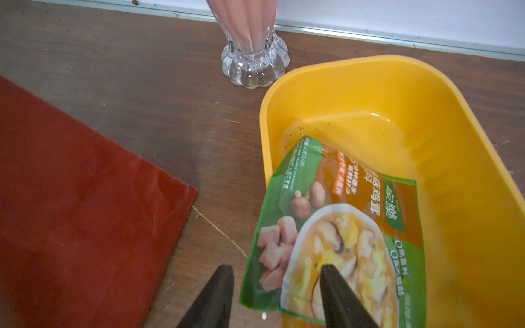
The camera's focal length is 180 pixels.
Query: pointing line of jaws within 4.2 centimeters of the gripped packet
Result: No.
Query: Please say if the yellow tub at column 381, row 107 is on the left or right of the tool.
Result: Right.
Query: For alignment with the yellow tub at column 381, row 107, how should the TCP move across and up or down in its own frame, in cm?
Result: 12.7 centimeters right and 4.8 centimeters up.
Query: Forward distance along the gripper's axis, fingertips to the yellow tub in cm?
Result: 15.5 centimeters.
